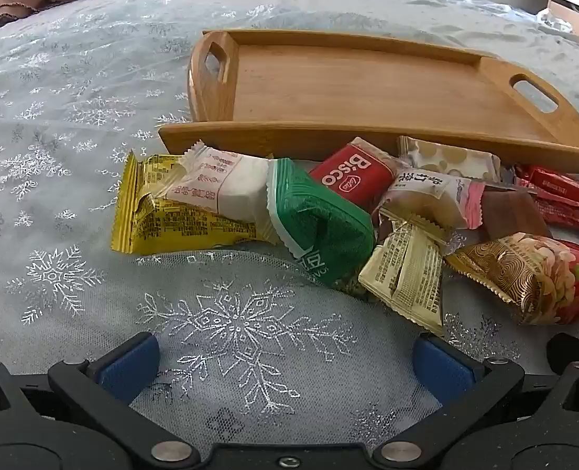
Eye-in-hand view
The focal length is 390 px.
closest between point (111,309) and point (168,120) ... Point (111,309)
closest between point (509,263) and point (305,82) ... Point (509,263)
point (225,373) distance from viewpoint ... 5.3 inches
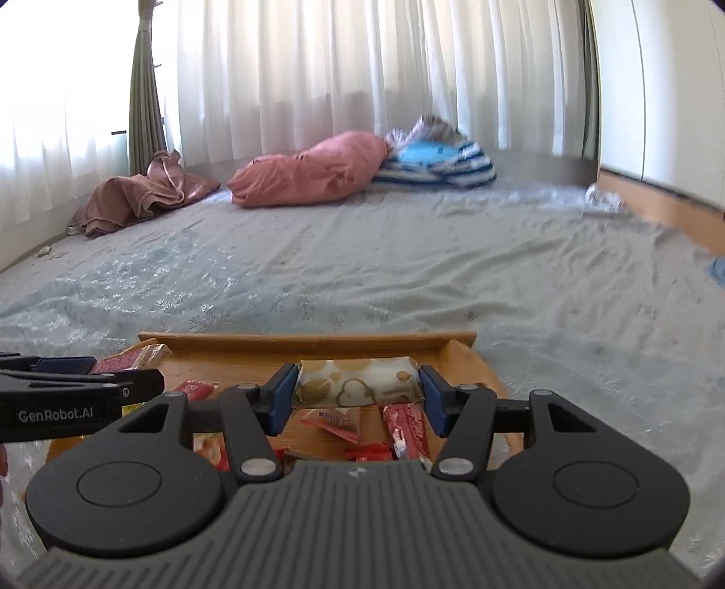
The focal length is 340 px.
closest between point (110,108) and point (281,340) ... Point (281,340)
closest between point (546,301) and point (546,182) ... Point (546,301)
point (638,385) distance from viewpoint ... 9.7 inches
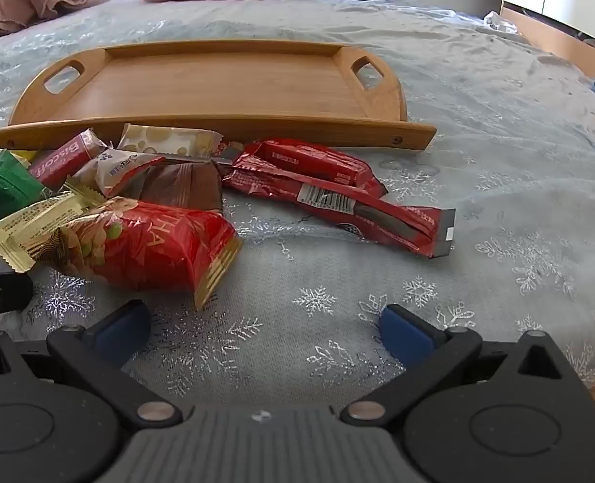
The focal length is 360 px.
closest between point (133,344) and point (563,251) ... Point (133,344)
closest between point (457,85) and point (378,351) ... Point (378,351)
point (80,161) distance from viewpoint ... 7.9 inches
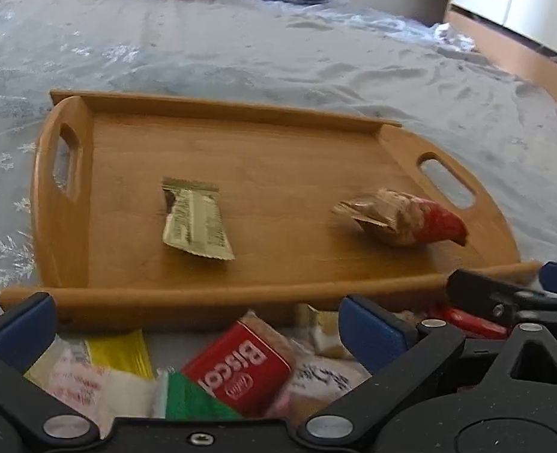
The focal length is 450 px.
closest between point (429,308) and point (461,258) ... Point (429,308)
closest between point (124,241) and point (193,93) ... Point (124,241)
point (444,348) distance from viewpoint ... 3.5 inches
